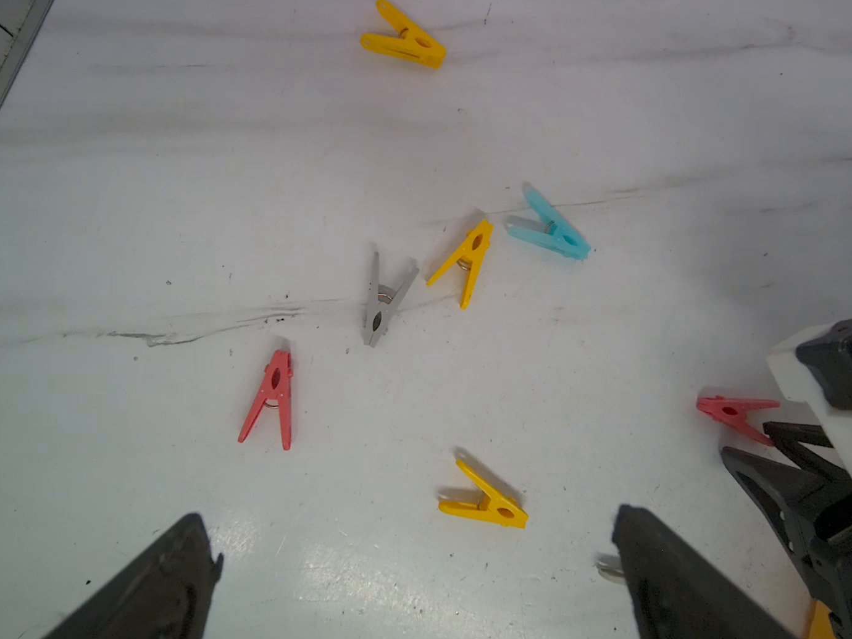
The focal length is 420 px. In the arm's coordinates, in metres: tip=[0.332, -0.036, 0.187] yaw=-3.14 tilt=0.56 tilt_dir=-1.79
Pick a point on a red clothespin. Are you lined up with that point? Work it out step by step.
Red clothespin: at (274, 389)
Spot straight below the gripper: (362, 397)
Gap right in the image ≈ -0.054 m
Gap up in the image ≈ 0.007 m
Image right, in the arm's axes = (cos(yaw), sin(yaw)) = (cos(-3.14), sin(-3.14)) = (-1.000, -0.002)
Image up, in the arm's axes = (-sin(yaw), cos(yaw)) = (0.002, -1.000)
Move = gap right · image right + gap up · image up = -0.054 · (-1.000, -0.002) + 0.007 · (0.002, -1.000) = (0.054, -0.007) m
Target = tip + move = (0.332, -0.036) + (0.054, -0.007) = (0.386, -0.043) m
Distance to move = √(0.054² + (-0.007)²) = 0.054 m
Lined up (within 0.02 m)? 0.054 ≥ 0.02, so no
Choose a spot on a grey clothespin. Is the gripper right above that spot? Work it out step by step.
Grey clothespin: at (385, 299)
Spot straight below the gripper: (362, 397)
Gap right in the image ≈ 0.014 m
Gap up in the image ≈ 0.059 m
Image right, in the arm's axes = (cos(yaw), sin(yaw)) = (cos(-3.14), sin(-3.14)) = (-1.000, -0.002)
Image up, in the arm's axes = (-sin(yaw), cos(yaw)) = (0.002, -1.000)
Move = gap right · image right + gap up · image up = 0.014 · (-1.000, -0.002) + 0.059 · (0.002, -1.000) = (-0.014, -0.059) m
Target = tip + move = (0.332, -0.036) + (-0.014, -0.059) = (0.318, -0.095) m
Distance to move = √((-0.014)² + (-0.059)²) = 0.061 m
Lined up (within 0.02 m)? 0.061 ≥ 0.02, so no
